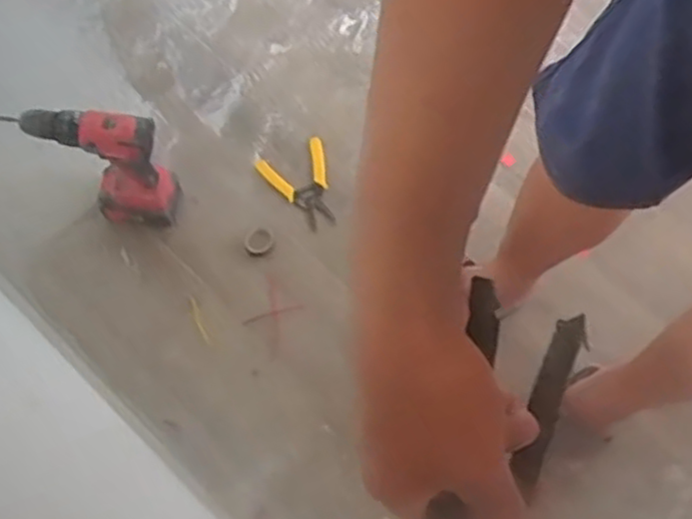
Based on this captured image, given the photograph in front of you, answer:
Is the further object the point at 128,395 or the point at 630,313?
the point at 630,313

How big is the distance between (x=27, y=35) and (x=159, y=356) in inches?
24.98

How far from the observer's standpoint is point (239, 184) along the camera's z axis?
1.191 meters

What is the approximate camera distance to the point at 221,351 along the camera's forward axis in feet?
3.495

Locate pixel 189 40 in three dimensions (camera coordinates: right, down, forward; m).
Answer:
(-0.269, -0.377, 1.256)

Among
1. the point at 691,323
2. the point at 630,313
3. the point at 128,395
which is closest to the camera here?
the point at 691,323

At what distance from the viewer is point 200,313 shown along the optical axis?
1.084 meters

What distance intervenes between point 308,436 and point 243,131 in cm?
50.3

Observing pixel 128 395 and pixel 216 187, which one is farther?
pixel 216 187

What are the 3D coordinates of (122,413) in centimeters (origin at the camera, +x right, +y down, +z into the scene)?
(-31.5, 21.7, 102.4)

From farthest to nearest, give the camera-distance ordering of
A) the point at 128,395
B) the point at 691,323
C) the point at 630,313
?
the point at 630,313 → the point at 128,395 → the point at 691,323

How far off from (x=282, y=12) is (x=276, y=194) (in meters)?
0.341

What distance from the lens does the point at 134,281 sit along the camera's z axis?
1.108 metres

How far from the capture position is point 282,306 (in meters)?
1.097

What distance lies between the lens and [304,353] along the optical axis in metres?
1.082

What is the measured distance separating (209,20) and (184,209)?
0.350 m

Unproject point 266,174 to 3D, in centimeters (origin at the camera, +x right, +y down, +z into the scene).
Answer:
(-12.9, -13.7, 119.1)

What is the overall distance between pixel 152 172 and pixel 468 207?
84.7 cm

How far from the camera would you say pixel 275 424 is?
104.5 centimetres

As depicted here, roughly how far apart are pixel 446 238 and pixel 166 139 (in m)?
0.973

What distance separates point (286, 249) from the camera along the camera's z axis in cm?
113.1

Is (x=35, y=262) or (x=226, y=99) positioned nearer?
(x=35, y=262)

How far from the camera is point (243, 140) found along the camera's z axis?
1.203 metres
